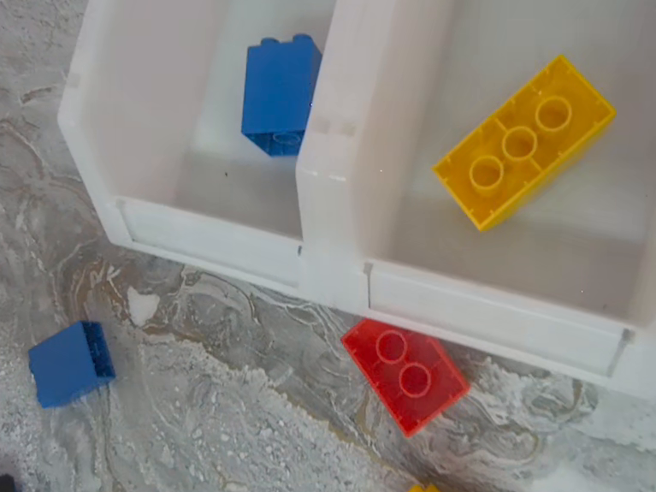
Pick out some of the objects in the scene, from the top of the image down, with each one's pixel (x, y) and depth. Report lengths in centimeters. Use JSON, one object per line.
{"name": "blue toy block", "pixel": [280, 78], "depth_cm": 25.6}
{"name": "yellow toy block", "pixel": [548, 123], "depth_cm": 22.9}
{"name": "blue toy block", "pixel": [74, 361], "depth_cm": 30.3}
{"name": "red toy block", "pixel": [414, 377], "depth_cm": 24.0}

